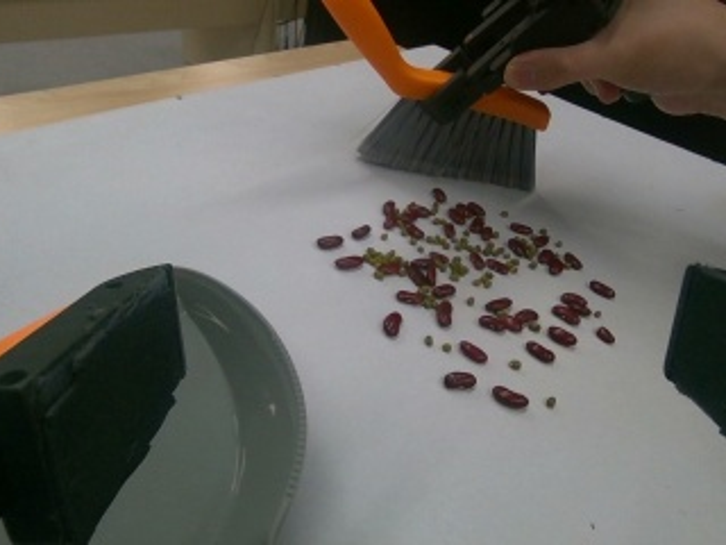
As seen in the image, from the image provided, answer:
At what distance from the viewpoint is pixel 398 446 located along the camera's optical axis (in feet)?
0.680

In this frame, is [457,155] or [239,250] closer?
[239,250]

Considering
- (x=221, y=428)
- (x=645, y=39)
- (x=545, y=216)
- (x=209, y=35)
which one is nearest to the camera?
(x=221, y=428)

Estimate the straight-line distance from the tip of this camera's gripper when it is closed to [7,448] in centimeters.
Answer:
7.8

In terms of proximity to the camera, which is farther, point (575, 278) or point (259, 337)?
point (575, 278)

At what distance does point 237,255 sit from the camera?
0.280m

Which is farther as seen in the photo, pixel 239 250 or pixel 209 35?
pixel 209 35

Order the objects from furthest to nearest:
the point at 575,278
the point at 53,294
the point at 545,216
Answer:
the point at 545,216 > the point at 575,278 > the point at 53,294

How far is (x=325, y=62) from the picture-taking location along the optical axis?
603 millimetres

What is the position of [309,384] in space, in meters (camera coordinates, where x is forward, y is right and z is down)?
(0.223, -0.024, 0.051)

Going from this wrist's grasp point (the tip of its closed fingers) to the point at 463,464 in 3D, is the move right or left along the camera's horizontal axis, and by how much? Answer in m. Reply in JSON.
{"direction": "right", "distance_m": 0.031}

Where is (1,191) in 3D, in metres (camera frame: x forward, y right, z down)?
(0.288, -0.210, -0.047)

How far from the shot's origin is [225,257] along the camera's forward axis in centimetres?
27.7

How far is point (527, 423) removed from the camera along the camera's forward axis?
226 millimetres

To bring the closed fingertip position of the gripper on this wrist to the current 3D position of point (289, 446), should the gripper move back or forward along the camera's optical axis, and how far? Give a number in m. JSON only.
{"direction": "forward", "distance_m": 0.055}

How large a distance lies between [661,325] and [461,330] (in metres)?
0.133

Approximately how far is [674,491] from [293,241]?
9.00 inches

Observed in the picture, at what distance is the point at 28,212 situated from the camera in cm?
27.8

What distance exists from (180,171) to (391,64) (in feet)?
0.519

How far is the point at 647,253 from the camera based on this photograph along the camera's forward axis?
356 millimetres

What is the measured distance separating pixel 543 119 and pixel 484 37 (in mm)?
71

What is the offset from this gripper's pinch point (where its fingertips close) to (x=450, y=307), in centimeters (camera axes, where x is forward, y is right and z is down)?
(16.0, 3.6, 1.7)

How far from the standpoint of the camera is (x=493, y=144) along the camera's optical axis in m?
0.396

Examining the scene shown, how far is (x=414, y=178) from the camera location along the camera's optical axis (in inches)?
15.00

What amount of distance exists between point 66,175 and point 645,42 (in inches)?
13.85

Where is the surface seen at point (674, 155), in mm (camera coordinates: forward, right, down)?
(508, 328, -123)

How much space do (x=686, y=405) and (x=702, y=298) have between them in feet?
0.687
